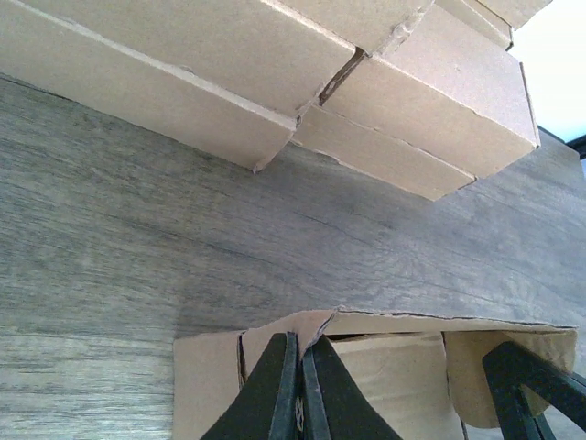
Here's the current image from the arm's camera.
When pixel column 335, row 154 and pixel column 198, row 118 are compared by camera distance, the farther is pixel column 335, row 154.
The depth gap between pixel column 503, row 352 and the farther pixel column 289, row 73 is 0.042 m.
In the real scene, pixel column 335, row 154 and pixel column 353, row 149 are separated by 0.017 m, point to point.
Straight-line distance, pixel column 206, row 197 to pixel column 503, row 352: 0.190 m.
